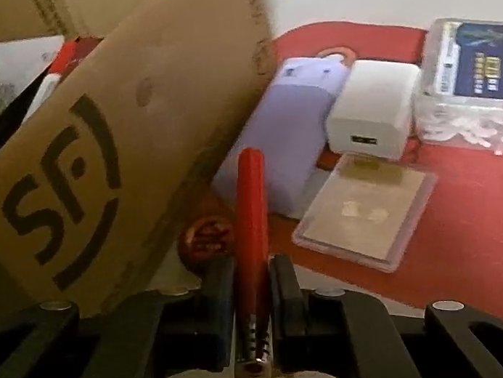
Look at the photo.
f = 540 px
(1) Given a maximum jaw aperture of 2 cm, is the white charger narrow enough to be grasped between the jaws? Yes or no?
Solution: No.
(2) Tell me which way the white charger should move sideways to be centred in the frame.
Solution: left
